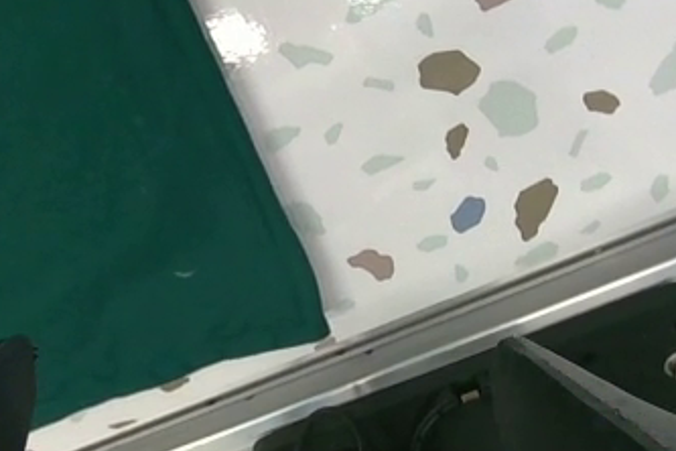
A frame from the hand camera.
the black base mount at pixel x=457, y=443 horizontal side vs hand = right
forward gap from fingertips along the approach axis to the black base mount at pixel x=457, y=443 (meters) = 0.066
